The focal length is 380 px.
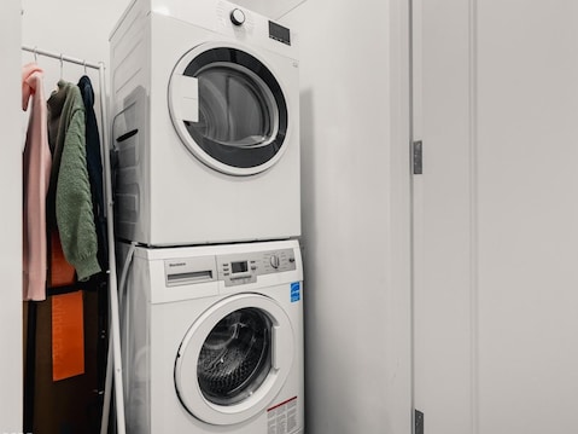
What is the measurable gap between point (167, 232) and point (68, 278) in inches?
21.7

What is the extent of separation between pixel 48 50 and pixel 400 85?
4.87 ft

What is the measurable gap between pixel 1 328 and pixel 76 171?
78cm

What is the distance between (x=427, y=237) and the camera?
1217 millimetres

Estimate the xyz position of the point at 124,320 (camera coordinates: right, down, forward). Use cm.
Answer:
(-61, 39, 142)

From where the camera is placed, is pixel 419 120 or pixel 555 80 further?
pixel 419 120

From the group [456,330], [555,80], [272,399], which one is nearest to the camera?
[555,80]

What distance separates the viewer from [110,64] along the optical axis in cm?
166

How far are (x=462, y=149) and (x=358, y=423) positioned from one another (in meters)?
1.07

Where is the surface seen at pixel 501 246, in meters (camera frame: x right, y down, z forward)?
(0.58, 0.08, 1.03)

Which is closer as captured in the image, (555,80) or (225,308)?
(555,80)

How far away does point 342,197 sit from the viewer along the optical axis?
4.99 ft

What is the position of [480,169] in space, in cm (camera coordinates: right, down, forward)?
(55, -13, 107)

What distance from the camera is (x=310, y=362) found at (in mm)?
1691

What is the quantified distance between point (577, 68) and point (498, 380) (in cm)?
83

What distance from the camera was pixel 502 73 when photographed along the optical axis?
1.02 metres

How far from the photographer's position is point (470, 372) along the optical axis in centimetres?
113

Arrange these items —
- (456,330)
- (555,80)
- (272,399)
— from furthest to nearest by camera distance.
(272,399), (456,330), (555,80)

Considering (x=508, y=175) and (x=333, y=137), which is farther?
(x=333, y=137)

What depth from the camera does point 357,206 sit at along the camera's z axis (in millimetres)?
1449

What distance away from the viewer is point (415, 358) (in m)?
1.28

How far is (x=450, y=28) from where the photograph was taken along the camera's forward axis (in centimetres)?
113

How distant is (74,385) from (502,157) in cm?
174
